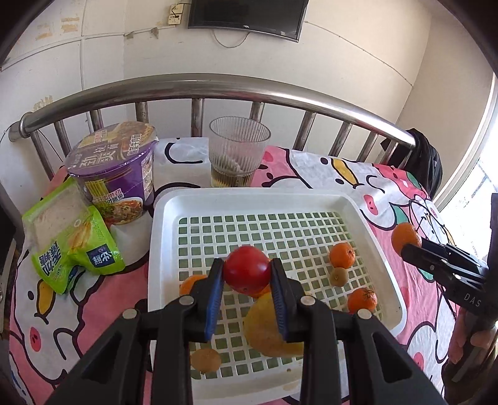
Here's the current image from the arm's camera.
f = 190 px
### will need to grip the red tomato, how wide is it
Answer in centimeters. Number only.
2.9

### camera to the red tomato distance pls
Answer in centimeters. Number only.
10.5

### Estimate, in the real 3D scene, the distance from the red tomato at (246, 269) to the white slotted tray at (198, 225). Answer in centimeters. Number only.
15.5

